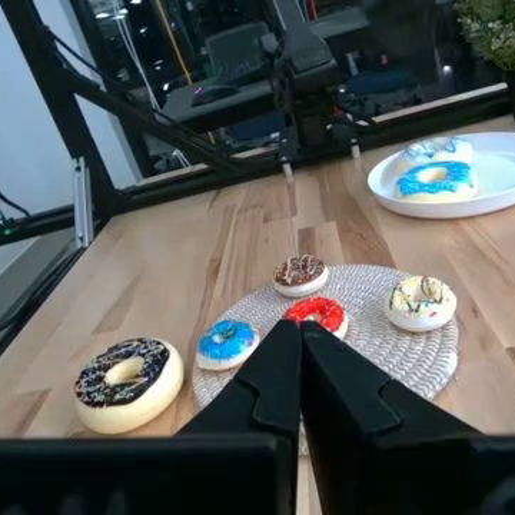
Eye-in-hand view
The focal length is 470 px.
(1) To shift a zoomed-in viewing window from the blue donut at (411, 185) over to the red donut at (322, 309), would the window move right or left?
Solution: Left.
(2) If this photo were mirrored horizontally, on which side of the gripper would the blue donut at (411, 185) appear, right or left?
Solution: Left.
